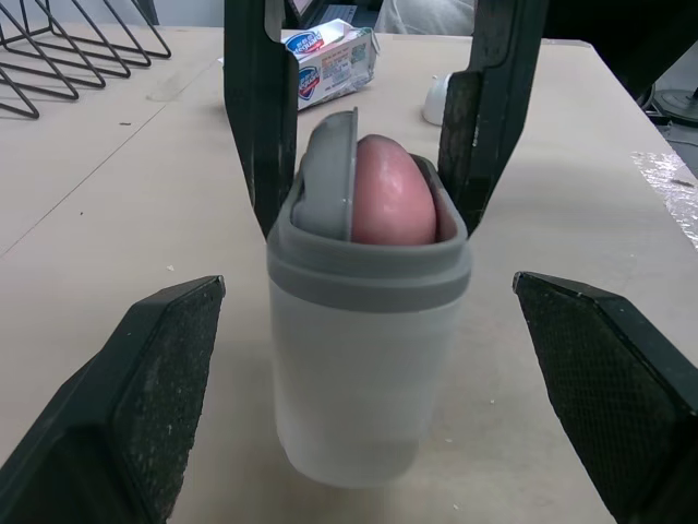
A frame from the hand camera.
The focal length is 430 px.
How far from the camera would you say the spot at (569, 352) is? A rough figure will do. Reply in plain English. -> The z-distance from the camera to the spot at (569, 352) is 8 cm.
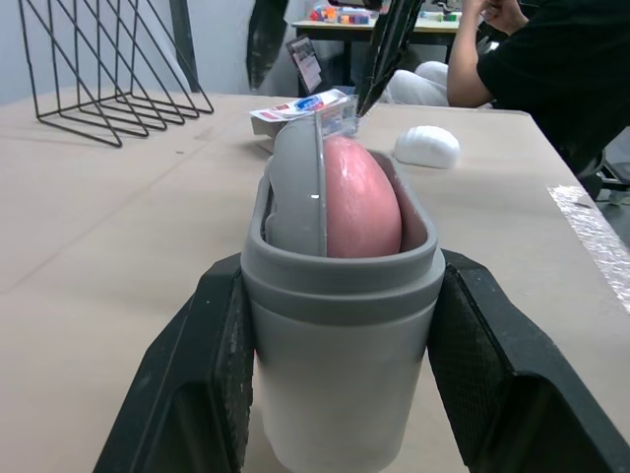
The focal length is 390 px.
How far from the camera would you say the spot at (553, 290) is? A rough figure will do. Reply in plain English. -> The z-distance from the camera to the spot at (553, 290) is 23 cm.
